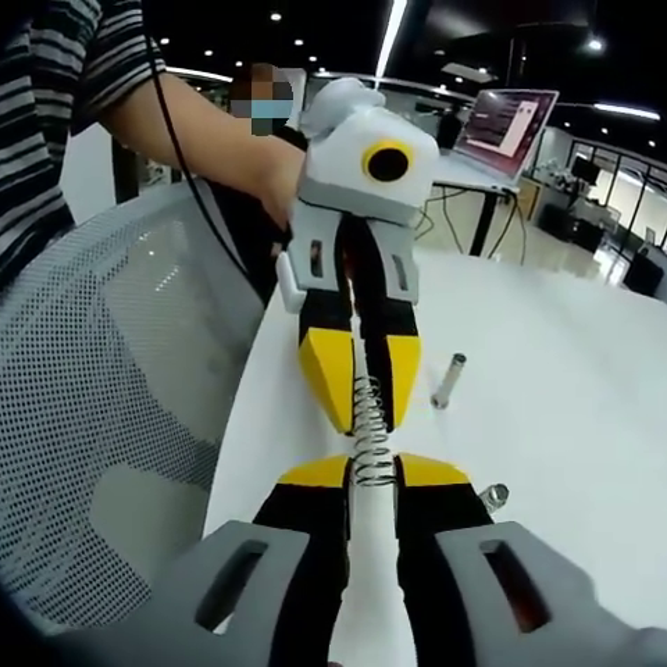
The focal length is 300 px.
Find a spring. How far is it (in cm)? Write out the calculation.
Position in the image: (374, 466)
Opposite edges: (352, 434), (387, 430)
Size in pixels = sqrt((387 - 352)^2 + (434 - 430)^2) = 35 px
True size ≈ 1.5 cm
Depth = focal length * true size / size in pixels = 300 * 1.5 / 35 = 12.9 cm
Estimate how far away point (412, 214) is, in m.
0.175
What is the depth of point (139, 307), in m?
0.178
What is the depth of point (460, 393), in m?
0.268
